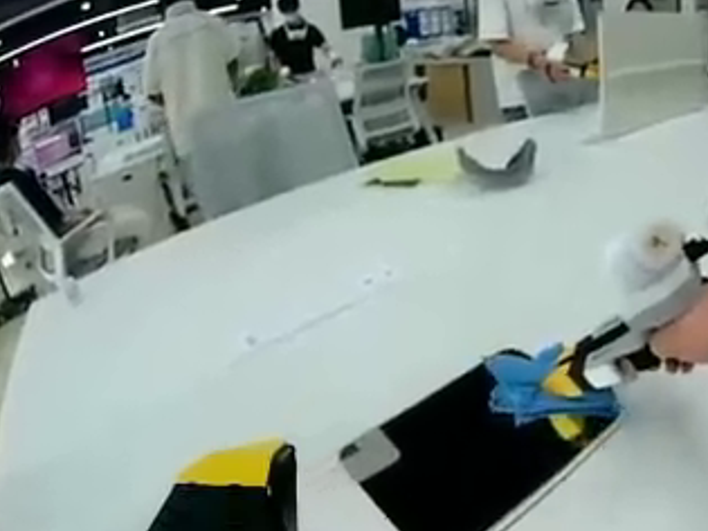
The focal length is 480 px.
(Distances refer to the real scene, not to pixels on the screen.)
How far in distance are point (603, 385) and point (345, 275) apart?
47.3cm

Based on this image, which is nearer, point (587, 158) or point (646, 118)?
point (587, 158)

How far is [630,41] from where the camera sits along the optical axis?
1073 mm

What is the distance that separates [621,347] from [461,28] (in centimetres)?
592.1

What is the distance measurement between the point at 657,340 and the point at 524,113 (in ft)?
5.085

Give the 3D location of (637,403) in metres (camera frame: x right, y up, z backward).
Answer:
(0.261, -0.139, -0.384)

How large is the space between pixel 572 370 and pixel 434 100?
15.774ft

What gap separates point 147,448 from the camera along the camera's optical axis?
0.502m

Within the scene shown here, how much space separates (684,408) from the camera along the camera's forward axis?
357 millimetres

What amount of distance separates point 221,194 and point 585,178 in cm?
90.1

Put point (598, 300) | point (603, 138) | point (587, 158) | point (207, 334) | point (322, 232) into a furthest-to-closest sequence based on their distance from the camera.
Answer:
point (603, 138)
point (587, 158)
point (322, 232)
point (207, 334)
point (598, 300)

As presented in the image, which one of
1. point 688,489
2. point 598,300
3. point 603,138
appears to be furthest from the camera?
point 603,138

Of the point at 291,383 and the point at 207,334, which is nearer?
the point at 291,383

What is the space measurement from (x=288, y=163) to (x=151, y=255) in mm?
460

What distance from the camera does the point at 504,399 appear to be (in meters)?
0.427

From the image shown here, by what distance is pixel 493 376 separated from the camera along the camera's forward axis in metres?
0.474

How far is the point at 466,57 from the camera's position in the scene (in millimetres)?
4548

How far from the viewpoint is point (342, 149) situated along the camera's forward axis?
1.367 m

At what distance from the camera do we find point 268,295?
29.98 inches

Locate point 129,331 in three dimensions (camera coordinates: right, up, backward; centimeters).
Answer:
(-40.2, -11.3, -76.0)

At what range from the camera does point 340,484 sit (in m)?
0.408

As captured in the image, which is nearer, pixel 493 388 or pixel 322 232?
pixel 493 388

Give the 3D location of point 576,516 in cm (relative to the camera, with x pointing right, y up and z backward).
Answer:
(15.8, -20.3, -30.9)
